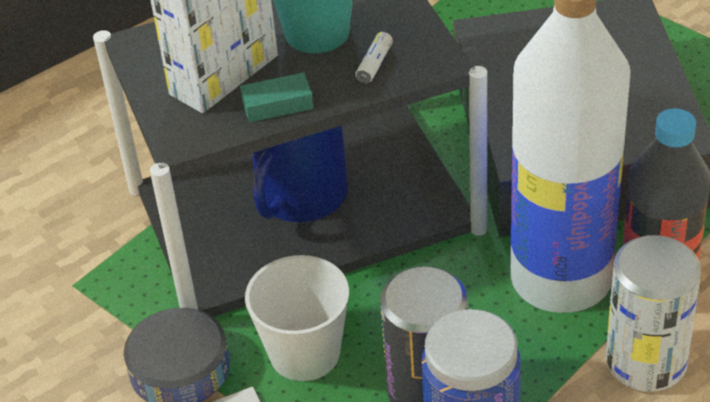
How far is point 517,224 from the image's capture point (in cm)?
127.1

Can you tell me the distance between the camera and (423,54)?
1.27 metres

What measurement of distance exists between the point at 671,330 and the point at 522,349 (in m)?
0.14

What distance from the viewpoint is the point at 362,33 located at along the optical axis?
129.6 centimetres

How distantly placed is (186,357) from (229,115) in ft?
0.66

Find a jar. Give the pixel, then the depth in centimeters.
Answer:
(470, 359), 109.7 centimeters

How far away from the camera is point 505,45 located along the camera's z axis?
1.45 meters

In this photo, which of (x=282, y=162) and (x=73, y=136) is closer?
(x=282, y=162)

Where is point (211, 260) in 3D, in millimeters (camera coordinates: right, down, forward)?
(-127, 53, 1361)

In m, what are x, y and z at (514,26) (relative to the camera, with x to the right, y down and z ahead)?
(0.152, -0.167, 1.473)

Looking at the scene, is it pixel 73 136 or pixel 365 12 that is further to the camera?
pixel 73 136

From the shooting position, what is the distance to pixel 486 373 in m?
1.09

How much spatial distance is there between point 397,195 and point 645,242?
28.1cm

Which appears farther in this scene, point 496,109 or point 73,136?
point 73,136

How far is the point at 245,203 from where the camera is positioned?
1408 millimetres

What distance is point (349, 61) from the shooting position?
1.27 metres

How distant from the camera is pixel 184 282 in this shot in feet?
4.20

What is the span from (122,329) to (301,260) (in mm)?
178
